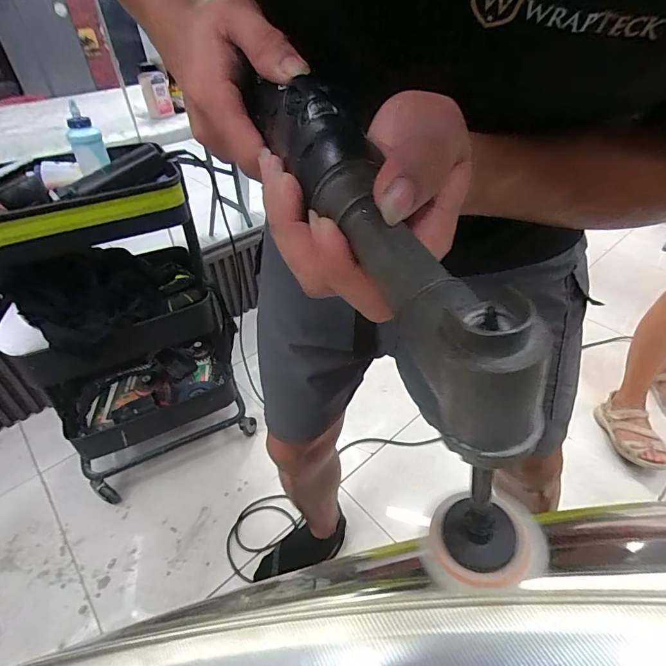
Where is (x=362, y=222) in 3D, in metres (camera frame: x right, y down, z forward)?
(0.011, -0.043, 0.157)

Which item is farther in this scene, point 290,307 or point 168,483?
point 168,483

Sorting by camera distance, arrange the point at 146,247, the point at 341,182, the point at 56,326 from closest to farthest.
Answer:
the point at 341,182 → the point at 56,326 → the point at 146,247

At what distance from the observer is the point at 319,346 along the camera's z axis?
512 mm

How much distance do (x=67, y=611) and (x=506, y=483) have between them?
98.5 cm

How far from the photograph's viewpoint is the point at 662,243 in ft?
6.886

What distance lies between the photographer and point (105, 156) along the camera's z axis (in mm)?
819

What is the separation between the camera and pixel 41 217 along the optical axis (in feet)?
2.202

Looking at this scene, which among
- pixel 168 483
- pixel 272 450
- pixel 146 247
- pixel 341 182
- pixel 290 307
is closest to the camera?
pixel 341 182

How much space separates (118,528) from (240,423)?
393mm

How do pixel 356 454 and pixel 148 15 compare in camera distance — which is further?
pixel 356 454

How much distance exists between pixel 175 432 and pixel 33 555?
0.427 meters

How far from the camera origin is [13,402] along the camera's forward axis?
127.0 cm

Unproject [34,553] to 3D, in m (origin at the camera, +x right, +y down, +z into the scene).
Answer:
(-0.742, 0.549, 1.013)

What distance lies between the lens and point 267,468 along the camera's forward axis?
114.6 centimetres

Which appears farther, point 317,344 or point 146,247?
point 146,247

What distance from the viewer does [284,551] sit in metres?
0.947

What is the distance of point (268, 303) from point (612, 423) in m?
1.145

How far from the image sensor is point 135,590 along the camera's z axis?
3.046ft

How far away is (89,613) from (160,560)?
0.166m

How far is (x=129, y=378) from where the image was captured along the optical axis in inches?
47.40

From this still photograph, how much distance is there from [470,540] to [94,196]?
790mm

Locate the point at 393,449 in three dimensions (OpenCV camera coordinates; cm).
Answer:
(17.7, 34.4, 120.1)
